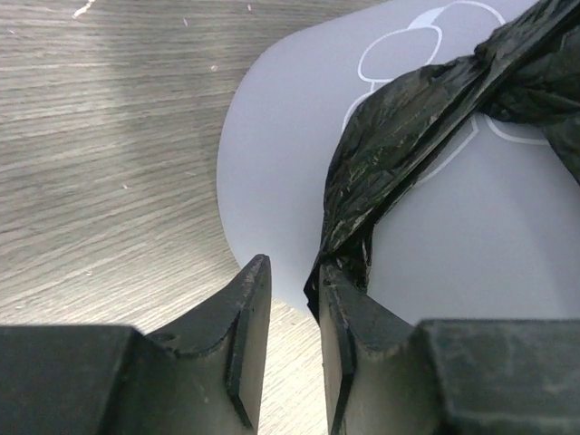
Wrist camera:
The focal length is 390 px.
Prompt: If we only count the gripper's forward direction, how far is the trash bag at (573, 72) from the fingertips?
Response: 5 millimetres

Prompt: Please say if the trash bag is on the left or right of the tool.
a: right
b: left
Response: a

